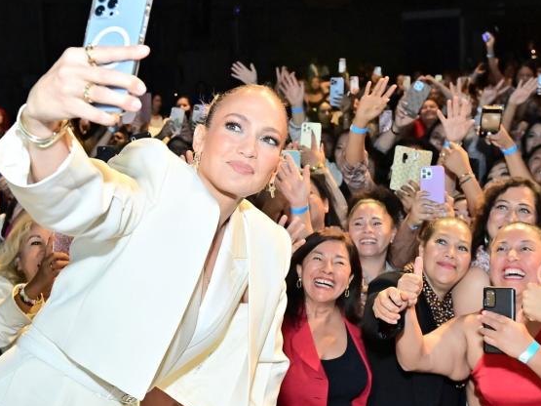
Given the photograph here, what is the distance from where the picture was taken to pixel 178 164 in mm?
2390

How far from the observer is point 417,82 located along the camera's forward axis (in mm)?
6525

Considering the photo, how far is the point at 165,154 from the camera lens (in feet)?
7.82

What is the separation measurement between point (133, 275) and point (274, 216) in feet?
7.97

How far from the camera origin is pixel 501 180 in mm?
4245

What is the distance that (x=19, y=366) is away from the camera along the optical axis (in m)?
2.30

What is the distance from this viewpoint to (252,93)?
258 cm

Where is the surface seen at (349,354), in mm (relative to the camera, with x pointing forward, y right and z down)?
(3565, 309, 593)

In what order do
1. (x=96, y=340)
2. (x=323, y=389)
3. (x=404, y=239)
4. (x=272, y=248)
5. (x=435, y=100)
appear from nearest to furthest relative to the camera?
1. (x=96, y=340)
2. (x=272, y=248)
3. (x=323, y=389)
4. (x=404, y=239)
5. (x=435, y=100)

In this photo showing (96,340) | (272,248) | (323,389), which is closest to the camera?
(96,340)

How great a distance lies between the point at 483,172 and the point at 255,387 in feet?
13.7

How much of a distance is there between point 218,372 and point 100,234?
777mm

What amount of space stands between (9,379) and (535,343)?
5.37 feet

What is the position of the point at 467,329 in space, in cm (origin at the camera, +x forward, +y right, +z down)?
(334, 73, 46)

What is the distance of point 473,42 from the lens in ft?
59.7

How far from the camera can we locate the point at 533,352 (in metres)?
2.91

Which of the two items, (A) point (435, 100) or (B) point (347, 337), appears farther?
(A) point (435, 100)

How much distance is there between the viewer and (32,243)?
396 centimetres

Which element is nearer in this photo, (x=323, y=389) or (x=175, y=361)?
(x=175, y=361)

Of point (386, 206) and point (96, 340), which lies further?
point (386, 206)

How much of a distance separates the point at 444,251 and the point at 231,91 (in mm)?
1301

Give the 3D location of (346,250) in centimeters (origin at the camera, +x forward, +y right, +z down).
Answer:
(360, 30, 19)

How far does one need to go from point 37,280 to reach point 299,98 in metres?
3.30
